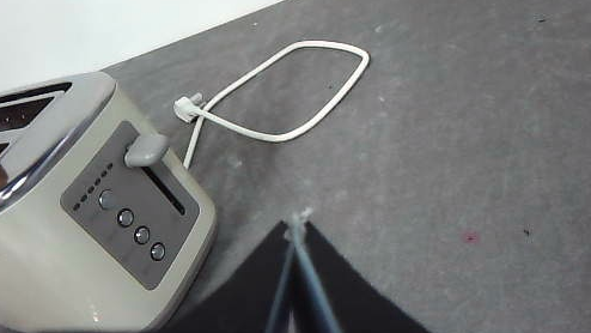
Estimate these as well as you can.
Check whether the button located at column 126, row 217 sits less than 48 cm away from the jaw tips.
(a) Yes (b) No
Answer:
(a)
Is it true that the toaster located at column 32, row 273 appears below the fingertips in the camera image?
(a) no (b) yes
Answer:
(b)
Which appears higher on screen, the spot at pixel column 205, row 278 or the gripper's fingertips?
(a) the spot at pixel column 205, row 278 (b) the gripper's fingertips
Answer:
(b)
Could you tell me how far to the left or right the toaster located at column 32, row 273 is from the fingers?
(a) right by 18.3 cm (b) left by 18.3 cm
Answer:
(b)
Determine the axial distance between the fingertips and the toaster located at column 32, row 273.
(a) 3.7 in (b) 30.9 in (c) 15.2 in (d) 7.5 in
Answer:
(d)
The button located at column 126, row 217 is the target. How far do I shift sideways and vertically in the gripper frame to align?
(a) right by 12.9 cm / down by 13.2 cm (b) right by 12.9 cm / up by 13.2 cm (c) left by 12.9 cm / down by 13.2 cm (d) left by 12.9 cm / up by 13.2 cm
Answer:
(c)
